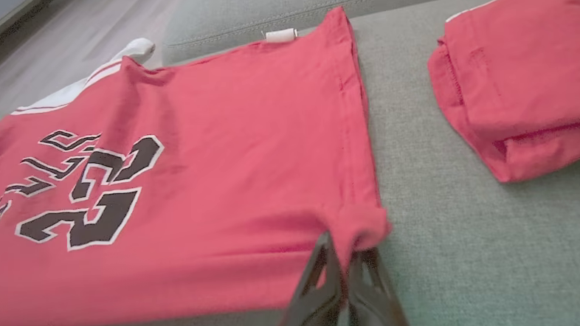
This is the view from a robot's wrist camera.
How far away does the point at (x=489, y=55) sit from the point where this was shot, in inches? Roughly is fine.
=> 8 inches.
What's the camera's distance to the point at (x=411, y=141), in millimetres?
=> 203 millimetres.
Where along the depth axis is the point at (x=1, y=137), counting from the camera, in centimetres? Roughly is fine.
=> 36 centimetres.
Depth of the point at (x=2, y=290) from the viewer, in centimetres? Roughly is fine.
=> 19 centimetres.
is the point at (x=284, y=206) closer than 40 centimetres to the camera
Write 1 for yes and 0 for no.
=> 1
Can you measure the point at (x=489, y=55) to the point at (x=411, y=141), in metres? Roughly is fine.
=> 0.07 metres.
